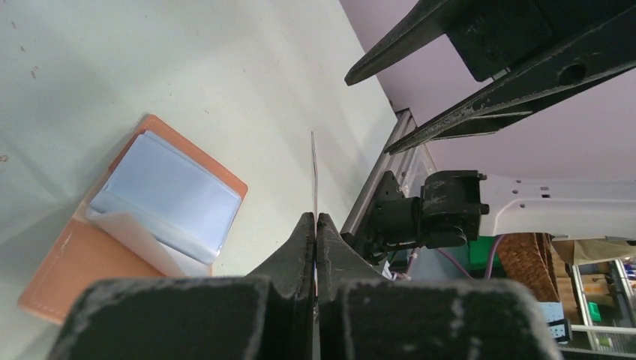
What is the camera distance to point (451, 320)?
0.03 m

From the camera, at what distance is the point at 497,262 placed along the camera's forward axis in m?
0.71

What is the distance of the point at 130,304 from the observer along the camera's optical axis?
3.2 centimetres

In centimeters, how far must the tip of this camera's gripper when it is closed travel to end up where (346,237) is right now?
27.4

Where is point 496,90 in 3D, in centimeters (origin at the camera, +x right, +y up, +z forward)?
(7.8, 4.0, 14.2)

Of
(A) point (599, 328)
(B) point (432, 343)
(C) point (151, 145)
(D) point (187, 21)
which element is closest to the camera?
(B) point (432, 343)

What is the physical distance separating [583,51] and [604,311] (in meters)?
3.65

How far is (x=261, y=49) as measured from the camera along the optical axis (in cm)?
36.8

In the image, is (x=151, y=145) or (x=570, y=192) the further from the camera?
(x=570, y=192)

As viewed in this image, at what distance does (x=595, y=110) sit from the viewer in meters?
0.56

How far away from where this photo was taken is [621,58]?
0.12 m

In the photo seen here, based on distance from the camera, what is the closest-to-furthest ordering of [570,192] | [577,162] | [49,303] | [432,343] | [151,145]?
[432,343] < [49,303] < [151,145] < [570,192] < [577,162]

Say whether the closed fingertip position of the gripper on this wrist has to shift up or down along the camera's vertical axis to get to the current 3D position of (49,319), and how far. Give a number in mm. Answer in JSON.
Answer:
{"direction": "down", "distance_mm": 61}

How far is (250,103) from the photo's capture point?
13.30 inches

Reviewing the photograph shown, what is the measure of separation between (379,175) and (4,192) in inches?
17.22

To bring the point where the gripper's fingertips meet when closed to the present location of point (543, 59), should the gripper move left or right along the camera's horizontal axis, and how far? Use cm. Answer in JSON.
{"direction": "right", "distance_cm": 9.4}

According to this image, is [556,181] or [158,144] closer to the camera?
[158,144]

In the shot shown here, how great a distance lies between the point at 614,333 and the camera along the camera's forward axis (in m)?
2.54

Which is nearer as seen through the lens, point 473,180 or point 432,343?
point 432,343

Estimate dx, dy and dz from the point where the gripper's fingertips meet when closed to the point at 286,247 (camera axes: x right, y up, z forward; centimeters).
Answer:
(-0.9, -0.3, -5.0)

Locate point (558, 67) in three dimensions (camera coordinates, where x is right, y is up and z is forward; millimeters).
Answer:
(98, 47, 130)

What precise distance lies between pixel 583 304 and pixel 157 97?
12.058ft

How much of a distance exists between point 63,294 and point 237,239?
12.9cm

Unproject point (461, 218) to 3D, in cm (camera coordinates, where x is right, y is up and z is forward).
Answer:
(16.5, -4.4, 37.4)

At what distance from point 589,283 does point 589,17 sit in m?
3.75

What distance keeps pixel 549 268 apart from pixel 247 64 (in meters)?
0.77

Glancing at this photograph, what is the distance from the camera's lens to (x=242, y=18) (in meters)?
0.35
